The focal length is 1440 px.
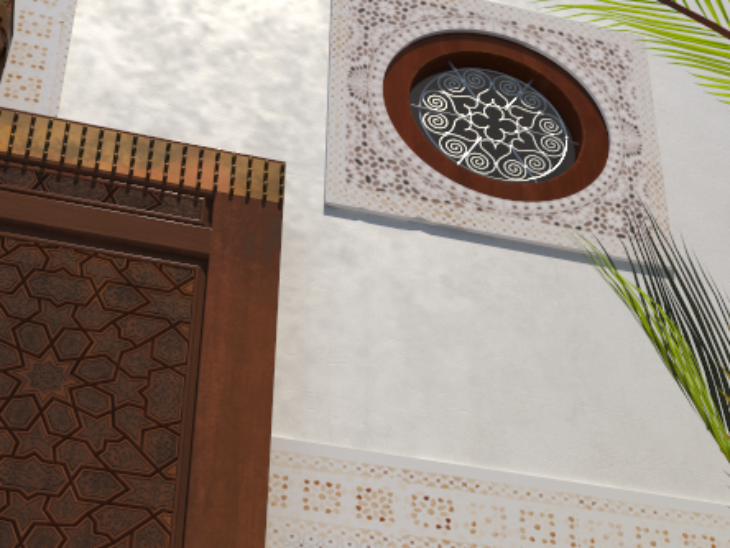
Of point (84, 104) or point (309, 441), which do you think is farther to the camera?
point (84, 104)

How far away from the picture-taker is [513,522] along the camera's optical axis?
192 cm

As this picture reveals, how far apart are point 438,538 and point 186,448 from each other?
13.8 inches

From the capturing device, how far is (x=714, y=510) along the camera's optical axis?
202 cm

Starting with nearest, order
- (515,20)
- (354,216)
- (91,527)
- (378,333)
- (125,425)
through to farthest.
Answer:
(91,527)
(125,425)
(378,333)
(354,216)
(515,20)

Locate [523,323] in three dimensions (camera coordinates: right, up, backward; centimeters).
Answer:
(24, -7, -218)

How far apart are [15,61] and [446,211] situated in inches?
26.8

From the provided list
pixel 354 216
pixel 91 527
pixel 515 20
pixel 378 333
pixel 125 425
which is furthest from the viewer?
pixel 515 20

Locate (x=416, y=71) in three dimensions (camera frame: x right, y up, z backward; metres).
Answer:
(0.09, 0.32, -2.50)

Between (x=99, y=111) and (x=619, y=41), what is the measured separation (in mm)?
956

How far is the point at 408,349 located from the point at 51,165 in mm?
553

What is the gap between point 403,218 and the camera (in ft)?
7.42

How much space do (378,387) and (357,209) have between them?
0.33 meters

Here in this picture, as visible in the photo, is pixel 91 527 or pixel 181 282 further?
pixel 181 282

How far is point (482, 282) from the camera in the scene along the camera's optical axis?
7.28 feet

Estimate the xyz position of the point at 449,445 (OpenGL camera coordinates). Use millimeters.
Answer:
(117, -234, -1995)

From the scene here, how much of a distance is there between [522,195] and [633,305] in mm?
951

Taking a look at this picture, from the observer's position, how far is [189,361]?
1899 millimetres

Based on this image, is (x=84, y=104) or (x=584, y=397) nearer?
(x=584, y=397)

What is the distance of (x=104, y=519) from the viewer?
171 cm

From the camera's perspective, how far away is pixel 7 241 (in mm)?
1964

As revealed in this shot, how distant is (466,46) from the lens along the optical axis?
2.57 m

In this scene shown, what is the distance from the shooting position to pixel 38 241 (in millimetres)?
1973
